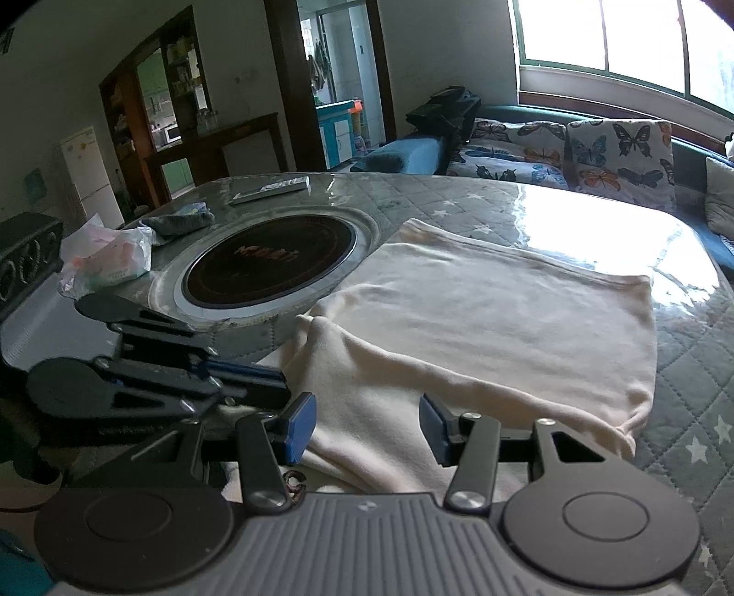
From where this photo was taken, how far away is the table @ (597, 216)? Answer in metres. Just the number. 0.397
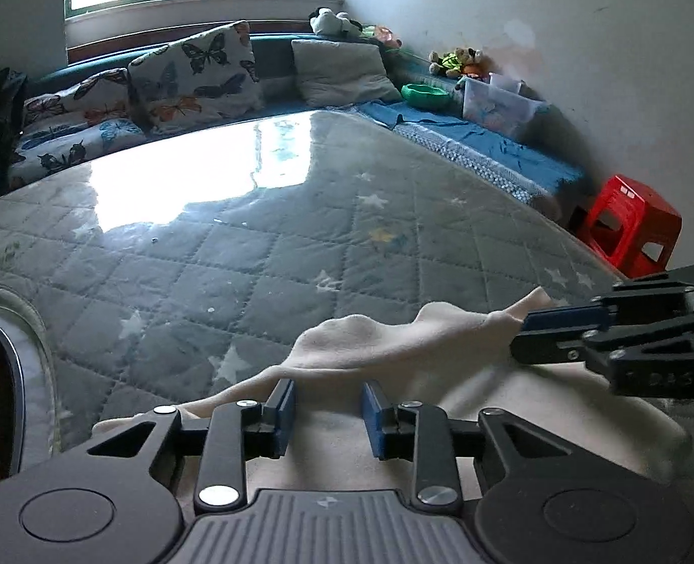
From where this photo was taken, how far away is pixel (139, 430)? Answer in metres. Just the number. 0.077
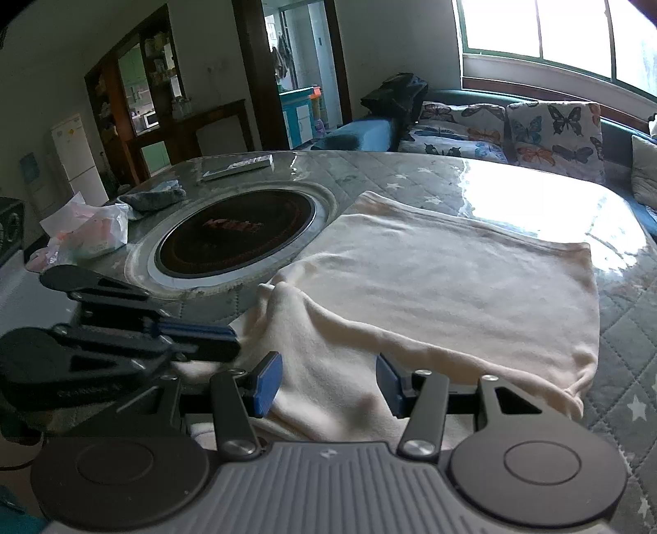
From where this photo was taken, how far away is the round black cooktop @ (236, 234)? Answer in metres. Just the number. 0.385
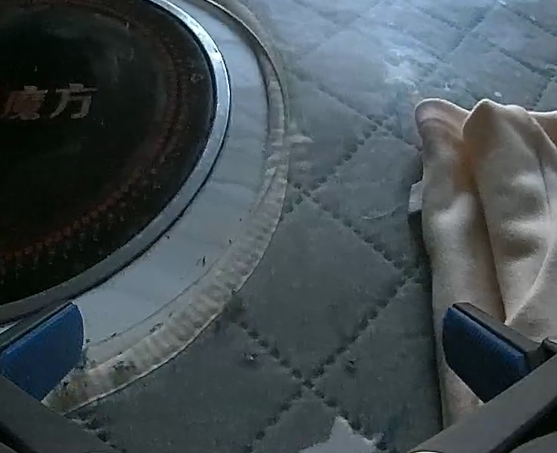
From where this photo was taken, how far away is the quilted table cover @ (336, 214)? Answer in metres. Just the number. 0.212
